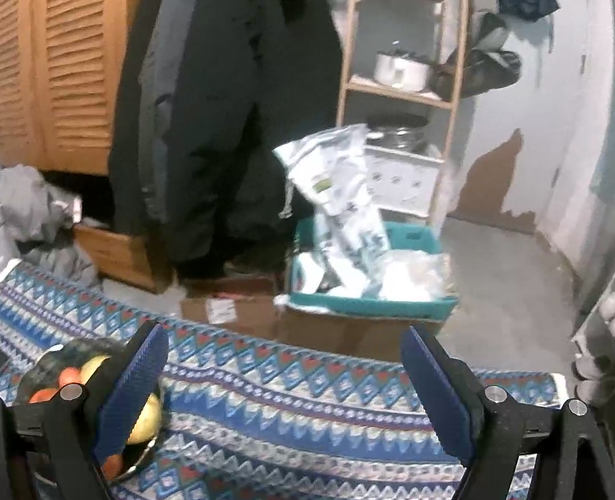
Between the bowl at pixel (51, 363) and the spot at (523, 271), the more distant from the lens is the spot at (523, 271).
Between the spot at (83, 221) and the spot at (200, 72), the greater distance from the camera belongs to the spot at (83, 221).
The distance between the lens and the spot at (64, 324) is 0.44 m.
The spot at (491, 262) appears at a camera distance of 1.38 m.
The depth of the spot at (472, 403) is 0.07 m.
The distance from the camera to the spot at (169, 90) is 0.55 m.
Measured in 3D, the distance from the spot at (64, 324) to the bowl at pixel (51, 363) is 0.11 m.
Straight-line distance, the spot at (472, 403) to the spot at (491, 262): 1.56 m.
